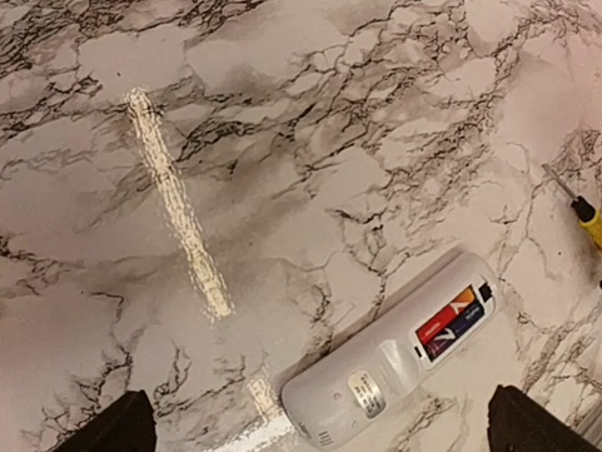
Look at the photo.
Since the screwdriver @ 591,220 won't move, the slim white rectangular remote control @ 336,398 must go to the right in the image to meet it.
the depth move for the screwdriver @ 591,220 to reach the slim white rectangular remote control @ 336,398, relative to the camera, is closer
The answer for where the slim white rectangular remote control @ 336,398 is vertically in the image relative to the screwdriver @ 591,220 is down.
